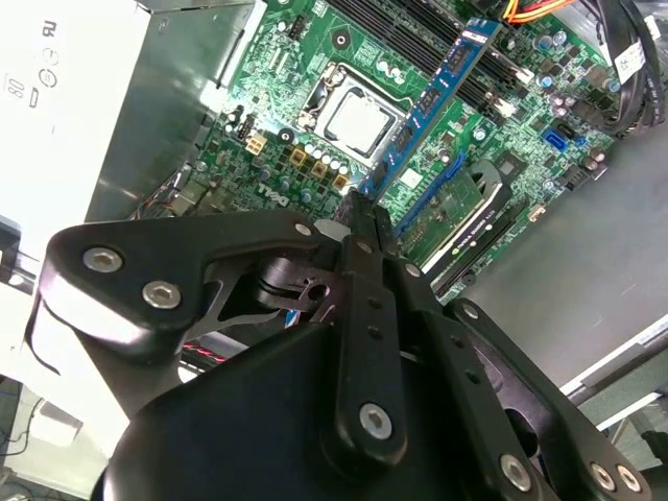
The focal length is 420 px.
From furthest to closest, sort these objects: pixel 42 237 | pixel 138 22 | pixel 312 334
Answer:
pixel 42 237, pixel 138 22, pixel 312 334

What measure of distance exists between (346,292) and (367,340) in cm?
1.6

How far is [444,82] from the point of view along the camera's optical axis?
0.579 ft

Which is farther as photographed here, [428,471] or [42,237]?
[42,237]

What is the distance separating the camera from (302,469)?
6.0 cm

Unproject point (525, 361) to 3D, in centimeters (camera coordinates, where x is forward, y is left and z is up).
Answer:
(11.1, -5.2, -3.1)

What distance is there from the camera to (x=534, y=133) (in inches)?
11.19

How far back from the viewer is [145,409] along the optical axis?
0.06 m

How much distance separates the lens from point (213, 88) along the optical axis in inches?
11.21

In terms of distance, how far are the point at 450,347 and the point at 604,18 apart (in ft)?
0.61

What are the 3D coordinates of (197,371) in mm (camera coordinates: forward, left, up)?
(210, 69, -63)

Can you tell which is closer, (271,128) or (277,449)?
(277,449)

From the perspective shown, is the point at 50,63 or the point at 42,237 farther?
the point at 42,237

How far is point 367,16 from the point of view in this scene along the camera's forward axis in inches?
9.91

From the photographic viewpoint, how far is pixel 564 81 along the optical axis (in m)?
0.27

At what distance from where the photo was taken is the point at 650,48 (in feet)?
0.67

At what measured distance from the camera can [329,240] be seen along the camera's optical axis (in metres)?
0.13

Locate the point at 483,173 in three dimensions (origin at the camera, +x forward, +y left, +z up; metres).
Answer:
(0.259, -0.095, 0.046)

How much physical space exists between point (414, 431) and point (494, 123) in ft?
0.79

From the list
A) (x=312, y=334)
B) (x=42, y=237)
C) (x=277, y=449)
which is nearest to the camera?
(x=277, y=449)

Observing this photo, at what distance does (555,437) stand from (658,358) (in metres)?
0.13

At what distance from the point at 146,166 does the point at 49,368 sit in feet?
0.57

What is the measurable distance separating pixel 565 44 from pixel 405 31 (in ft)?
0.33
